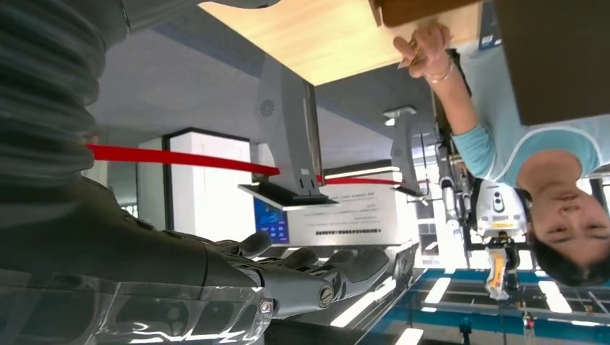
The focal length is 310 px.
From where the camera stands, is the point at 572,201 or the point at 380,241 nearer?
the point at 572,201

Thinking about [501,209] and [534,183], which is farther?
[501,209]

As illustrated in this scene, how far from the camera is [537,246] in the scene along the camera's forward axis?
75.1cm

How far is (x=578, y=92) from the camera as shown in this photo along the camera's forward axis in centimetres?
28.7

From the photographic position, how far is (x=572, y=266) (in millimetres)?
689

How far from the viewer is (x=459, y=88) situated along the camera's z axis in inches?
29.65

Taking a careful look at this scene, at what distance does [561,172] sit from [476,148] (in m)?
0.194

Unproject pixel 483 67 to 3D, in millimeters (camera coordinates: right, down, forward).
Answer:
(508, -307, 869)

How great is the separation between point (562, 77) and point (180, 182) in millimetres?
3750

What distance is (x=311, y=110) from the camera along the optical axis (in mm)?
2230

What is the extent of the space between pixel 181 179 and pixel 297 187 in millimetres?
2537

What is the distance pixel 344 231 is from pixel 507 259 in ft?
21.750

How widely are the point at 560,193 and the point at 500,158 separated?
6.08 inches

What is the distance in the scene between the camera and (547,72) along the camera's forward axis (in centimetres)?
30.4

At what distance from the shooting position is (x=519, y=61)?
1.056ft

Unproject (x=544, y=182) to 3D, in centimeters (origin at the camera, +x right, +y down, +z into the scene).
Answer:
(59.6, 1.4, 75.9)

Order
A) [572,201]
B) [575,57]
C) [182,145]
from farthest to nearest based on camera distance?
[182,145]
[572,201]
[575,57]

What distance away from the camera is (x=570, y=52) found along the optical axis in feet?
0.976

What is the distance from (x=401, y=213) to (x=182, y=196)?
18.934 ft

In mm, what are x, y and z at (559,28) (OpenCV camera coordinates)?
(255, -148, 307)

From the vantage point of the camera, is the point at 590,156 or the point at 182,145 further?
the point at 182,145

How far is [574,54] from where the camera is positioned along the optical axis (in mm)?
296

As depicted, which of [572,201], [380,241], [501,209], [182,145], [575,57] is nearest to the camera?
[575,57]
